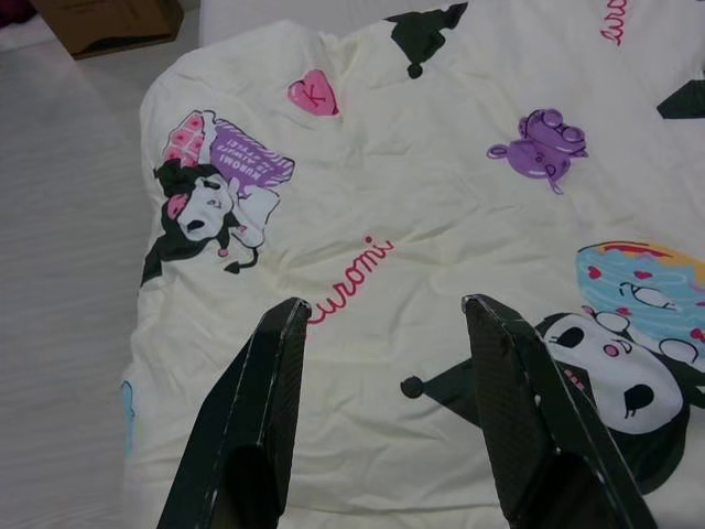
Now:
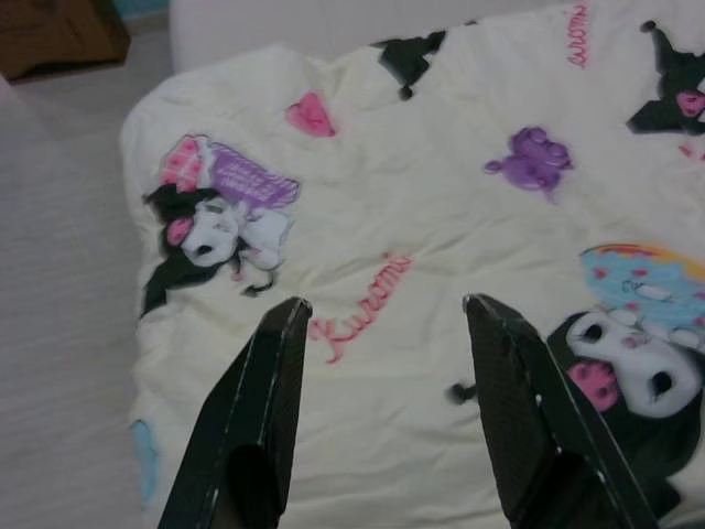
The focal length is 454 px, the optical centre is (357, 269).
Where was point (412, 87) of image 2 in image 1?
[423, 64]
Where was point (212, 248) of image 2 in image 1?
[204, 223]
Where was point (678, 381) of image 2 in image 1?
[659, 397]
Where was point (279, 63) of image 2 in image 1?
[290, 38]
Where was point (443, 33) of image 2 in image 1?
[464, 5]
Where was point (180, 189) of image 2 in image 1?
[183, 164]
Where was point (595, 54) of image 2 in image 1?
[635, 26]
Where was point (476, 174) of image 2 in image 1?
[478, 159]
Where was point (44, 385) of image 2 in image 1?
[83, 339]
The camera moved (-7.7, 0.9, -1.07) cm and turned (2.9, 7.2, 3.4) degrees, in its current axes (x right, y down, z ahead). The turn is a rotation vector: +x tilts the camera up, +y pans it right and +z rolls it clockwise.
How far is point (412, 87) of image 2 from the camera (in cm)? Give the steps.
Same point in image 1: (423, 64)
Lens distortion: small
Corrected for the turn = (423, 64) rotated by (-2.9, -7.2, -3.4) degrees = (354, 91)
Parallax in x = 354 − 412 = -58 px
Pixels from centre = 354 − 357 = -3 px
Depth = (focal length × move right − pixels from centre × move ahead) / parallax = (454 × (-7.7) − (-3) × (-1.07)) / (-58) = (-3495.8 − 3.21) / (-58) = -3499.01 / (-58) = 60.3 cm
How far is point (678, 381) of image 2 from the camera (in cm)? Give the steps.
Same point in image 1: (659, 397)
Lens distortion: small
Corrected for the turn = (659, 397) rotated by (-2.9, -7.2, -3.4) degrees = (593, 396)
Parallax in x = 593 − 678 = -85 px
Pixels from centre = 593 − 357 = 236 px
Depth = (focal length × move right − pixels from centre × move ahead) / parallax = (454 × (-7.7) − 236 × (-1.07)) / (-85) = (-3495.8 − (-252.52)) / (-85) = -3243.28 / (-85) = 38.2 cm
